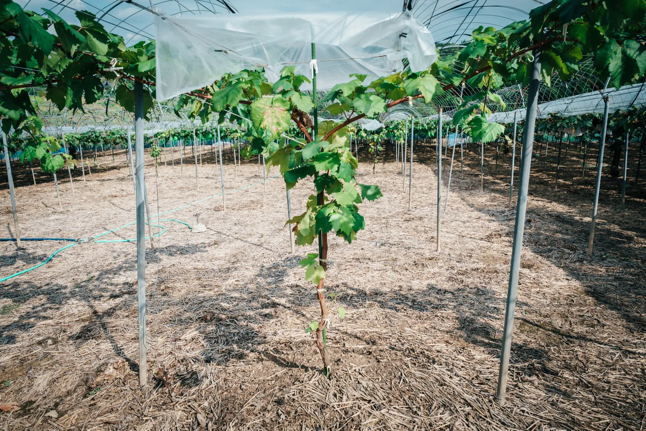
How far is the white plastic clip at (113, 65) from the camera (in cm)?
185.4
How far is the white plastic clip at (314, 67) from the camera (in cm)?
168.3
